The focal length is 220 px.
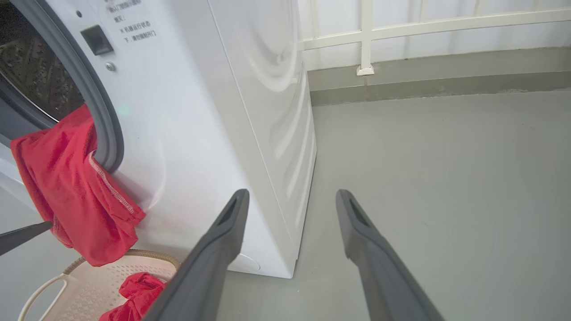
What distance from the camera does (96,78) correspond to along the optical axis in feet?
0.653

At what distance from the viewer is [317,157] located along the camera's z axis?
2.100 feet

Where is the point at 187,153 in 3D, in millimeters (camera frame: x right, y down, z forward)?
(-99, -8, 214)

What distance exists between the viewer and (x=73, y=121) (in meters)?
0.324

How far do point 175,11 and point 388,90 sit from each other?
789 millimetres

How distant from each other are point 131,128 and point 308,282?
37.6 centimetres

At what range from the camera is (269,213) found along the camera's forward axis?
0.290 metres

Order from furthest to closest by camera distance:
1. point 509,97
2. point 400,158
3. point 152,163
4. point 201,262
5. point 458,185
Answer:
point 509,97, point 400,158, point 458,185, point 152,163, point 201,262

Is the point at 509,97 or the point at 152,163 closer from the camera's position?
the point at 152,163

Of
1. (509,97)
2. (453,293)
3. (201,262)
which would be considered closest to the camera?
(201,262)

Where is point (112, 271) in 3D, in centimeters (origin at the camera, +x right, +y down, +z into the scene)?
(-35.5, 22.3, 42.2)

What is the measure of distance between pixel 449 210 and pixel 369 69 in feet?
1.909

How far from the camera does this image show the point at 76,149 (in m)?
0.293

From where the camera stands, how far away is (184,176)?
0.791 feet

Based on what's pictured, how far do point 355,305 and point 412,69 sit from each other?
813mm

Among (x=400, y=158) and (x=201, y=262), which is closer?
(x=201, y=262)

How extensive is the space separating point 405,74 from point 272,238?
2.581 feet

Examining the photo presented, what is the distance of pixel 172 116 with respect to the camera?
0.186 m

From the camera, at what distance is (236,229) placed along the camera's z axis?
79 millimetres

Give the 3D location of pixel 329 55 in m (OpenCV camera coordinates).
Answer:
(0.169, -0.422, 0.853)

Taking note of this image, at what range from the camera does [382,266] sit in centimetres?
6.2

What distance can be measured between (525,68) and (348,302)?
0.948 meters

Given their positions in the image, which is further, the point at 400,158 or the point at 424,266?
the point at 400,158
